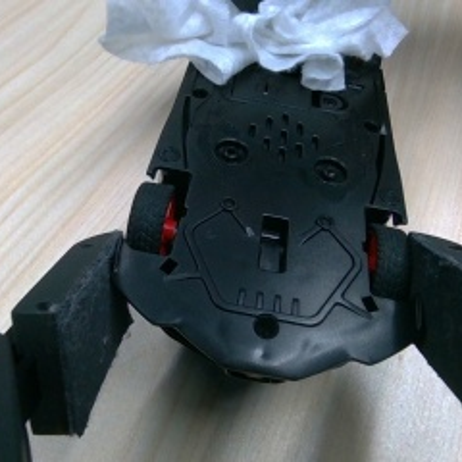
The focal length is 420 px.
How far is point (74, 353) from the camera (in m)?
0.069
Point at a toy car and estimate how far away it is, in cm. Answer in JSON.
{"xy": [272, 220], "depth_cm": 9.0}
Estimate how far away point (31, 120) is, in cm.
18.4
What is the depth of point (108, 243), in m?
0.087
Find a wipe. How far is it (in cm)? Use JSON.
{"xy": [253, 31], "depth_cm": 11.4}
